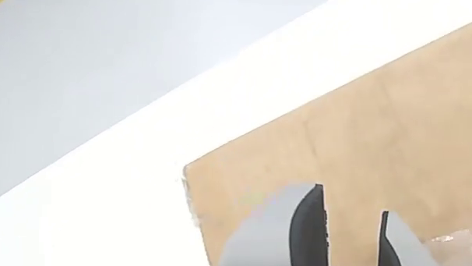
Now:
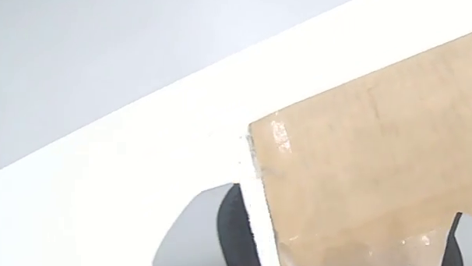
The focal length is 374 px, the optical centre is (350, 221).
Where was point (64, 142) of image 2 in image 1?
[33, 182]
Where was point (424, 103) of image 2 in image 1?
[363, 136]
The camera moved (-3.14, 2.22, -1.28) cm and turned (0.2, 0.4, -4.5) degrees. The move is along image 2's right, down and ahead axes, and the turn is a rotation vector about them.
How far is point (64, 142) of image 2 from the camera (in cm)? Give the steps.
Match in image 1: (33, 182)
Lens distortion: too large to triangulate
Depth: about 46.4 cm
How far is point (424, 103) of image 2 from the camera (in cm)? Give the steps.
Match in image 1: (363, 136)
Lens distortion: small
Without the rotation = (363, 136) rotated by (-0.2, -0.4, 4.5) degrees = (367, 139)
Parallax in x = 367 - 424 = -57 px
Pixels from centre = 367 - 350 = 17 px
Depth = (focal length * move right - pixels from centre * move ahead) / parallax = (374 * (-3.14) - 17 * (-1.28)) / (-57) = (-1174.36 - (-21.76)) / (-57) = -1152.6 / (-57) = 20.2 cm
